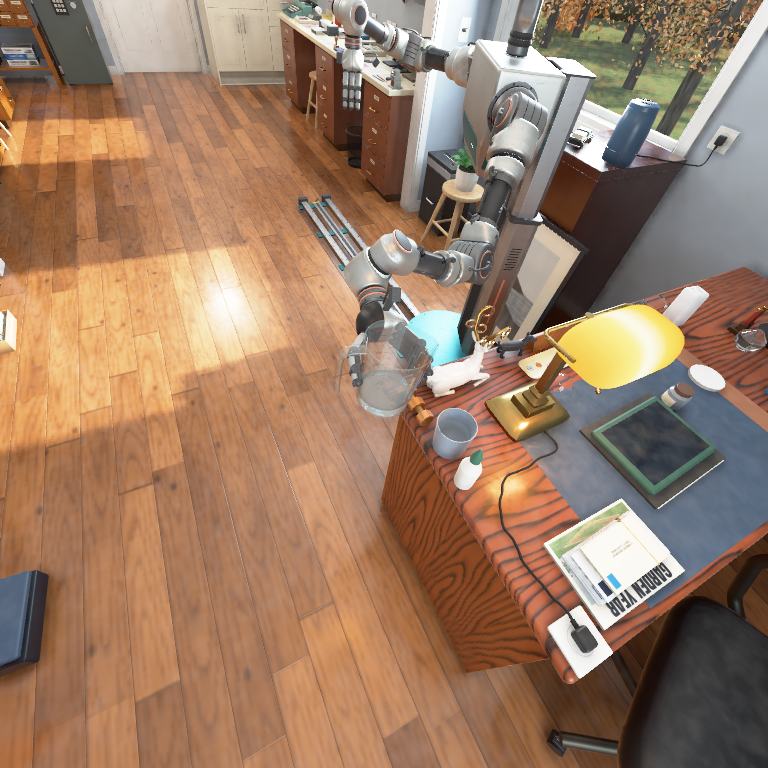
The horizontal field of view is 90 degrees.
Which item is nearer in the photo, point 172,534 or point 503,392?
point 503,392

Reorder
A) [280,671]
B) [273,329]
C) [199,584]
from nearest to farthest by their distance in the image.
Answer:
[280,671]
[199,584]
[273,329]

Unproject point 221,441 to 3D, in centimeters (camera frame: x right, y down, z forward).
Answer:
(-73.3, 25.9, 172.5)

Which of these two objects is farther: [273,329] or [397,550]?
[273,329]

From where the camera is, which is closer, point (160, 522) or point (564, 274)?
point (160, 522)

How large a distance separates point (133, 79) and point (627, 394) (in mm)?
6447

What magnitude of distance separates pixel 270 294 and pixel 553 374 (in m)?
1.945

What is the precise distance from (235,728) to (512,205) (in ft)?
6.199

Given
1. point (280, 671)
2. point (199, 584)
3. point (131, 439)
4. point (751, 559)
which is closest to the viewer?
point (751, 559)

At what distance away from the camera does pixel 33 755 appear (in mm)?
1065

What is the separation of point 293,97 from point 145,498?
4793mm

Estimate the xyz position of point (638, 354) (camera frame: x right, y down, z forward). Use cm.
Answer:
(43.2, -5.0, 64.9)

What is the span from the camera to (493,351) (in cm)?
116.0

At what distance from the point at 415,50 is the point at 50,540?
228.7 centimetres

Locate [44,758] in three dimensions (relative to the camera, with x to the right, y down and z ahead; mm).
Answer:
(-944, 1041, 1063)

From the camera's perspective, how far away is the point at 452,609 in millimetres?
1217

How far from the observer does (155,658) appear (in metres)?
1.222

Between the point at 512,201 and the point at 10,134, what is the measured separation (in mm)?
4609

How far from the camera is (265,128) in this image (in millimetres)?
4103

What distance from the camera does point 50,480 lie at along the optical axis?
154.5 cm

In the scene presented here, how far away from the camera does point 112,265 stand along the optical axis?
2430 mm

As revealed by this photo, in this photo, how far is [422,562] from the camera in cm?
135.8

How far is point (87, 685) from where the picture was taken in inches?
45.93
